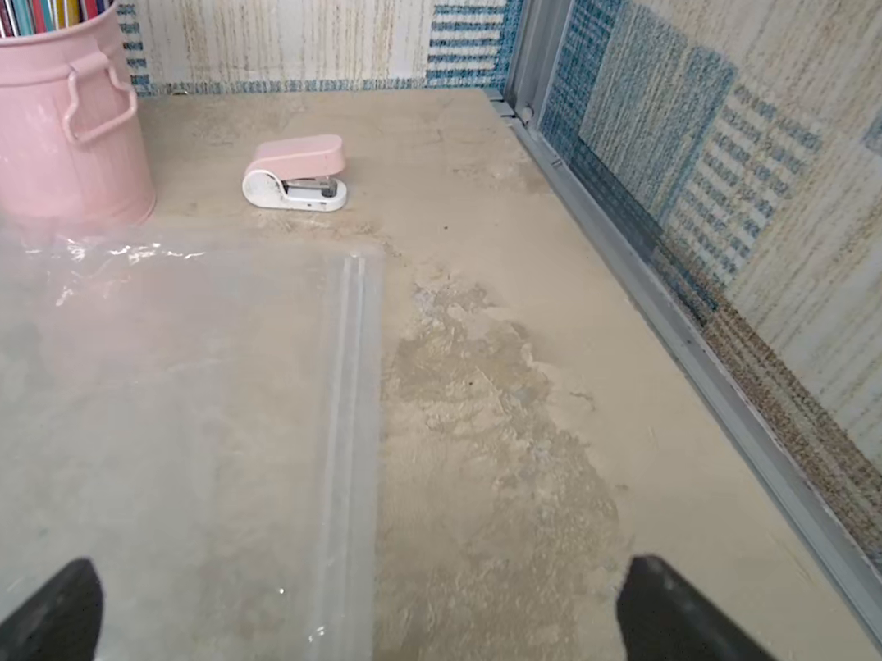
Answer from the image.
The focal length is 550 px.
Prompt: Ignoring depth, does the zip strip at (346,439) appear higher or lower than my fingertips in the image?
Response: higher

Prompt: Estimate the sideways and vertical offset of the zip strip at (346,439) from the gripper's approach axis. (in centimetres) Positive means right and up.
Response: -0.8, -8.0

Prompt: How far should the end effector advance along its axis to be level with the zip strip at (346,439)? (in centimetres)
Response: 13.1

